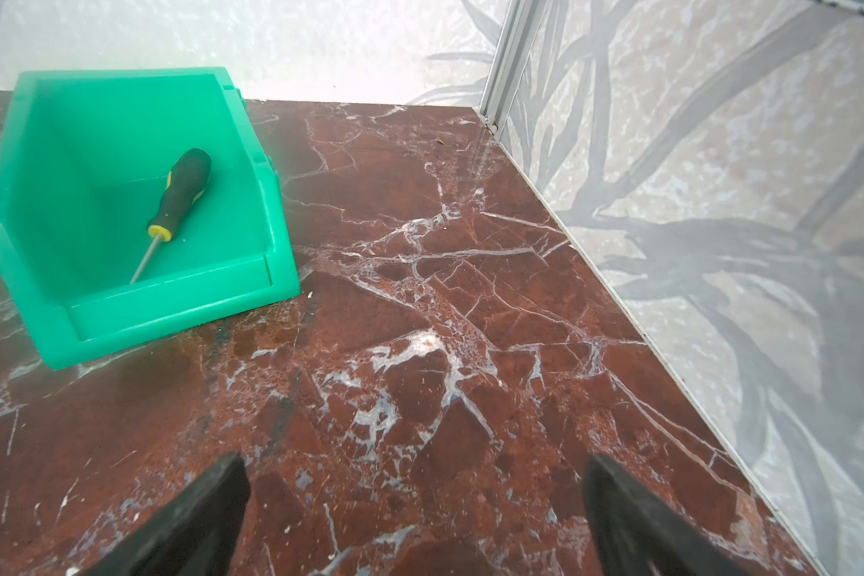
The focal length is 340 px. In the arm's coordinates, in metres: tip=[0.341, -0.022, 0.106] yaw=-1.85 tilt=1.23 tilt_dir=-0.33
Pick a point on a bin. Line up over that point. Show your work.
Bin: at (42, 188)
Spot straight below the gripper: (380, 533)
Offset right in the image ~ -0.194 m
Offset up in the image ~ 0.131 m
Image right, in the arm's axes = (cos(yaw), sin(yaw)) = (cos(-1.85), sin(-1.85)) = (-0.276, -0.961)
Image up, in the arm's axes = (-sin(yaw), cos(yaw)) = (0.961, -0.276)
Move = offset right * image right + offset up * image up = -0.194 * (-0.276, -0.961) + 0.131 * (0.961, -0.276) = (0.179, 0.150) m
New position = tip + move = (0.341, -0.022) + (0.179, 0.150) = (0.520, 0.128) m
Distance to move = sqrt(0.179**2 + 0.150**2) = 0.234 m
Lined up before moving (within 0.02 m)? 0.234 >= 0.02, so no
